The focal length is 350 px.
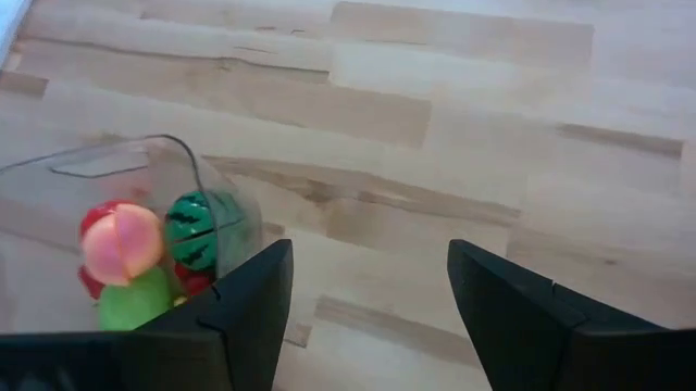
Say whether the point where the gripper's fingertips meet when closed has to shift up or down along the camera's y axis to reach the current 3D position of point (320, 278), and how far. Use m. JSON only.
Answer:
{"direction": "down", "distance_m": 0.050}

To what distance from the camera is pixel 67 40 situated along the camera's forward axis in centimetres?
39.6

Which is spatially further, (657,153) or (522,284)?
(657,153)

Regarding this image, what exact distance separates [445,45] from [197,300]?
11.89 inches

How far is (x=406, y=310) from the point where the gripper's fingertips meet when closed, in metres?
0.17

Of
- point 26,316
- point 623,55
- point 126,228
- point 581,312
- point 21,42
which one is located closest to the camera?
point 581,312

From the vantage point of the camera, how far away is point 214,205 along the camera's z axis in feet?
0.84

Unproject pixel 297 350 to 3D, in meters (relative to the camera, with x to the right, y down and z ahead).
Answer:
(-0.038, 0.122, 0.275)

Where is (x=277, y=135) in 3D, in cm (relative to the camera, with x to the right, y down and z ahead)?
(-6.2, -5.2, 31.8)

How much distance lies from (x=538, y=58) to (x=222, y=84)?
28.2cm

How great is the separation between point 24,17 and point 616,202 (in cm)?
63.6

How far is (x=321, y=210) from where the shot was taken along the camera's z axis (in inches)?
11.63

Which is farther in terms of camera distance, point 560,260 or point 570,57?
point 570,57

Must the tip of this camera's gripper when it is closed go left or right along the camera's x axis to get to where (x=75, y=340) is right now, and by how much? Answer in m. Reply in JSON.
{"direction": "left", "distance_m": 0.037}

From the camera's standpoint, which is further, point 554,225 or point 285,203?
point 285,203

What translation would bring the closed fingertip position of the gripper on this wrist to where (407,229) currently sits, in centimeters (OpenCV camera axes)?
(3.7, 1.0, 16.9)

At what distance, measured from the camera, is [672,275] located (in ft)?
0.78

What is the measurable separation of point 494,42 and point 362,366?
28.1 cm

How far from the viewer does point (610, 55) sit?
0.904 ft

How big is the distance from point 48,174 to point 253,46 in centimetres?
24.9

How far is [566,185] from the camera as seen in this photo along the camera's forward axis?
26.3 cm

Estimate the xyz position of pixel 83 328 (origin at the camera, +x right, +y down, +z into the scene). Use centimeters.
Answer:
(-23.6, 12.2, 31.4)

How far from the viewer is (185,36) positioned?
36.4 cm

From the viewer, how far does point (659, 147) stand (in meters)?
0.26

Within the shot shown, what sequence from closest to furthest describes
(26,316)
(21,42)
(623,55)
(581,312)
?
(581,312)
(623,55)
(26,316)
(21,42)

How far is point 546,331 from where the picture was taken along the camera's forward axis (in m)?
0.07

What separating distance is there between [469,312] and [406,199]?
0.19m
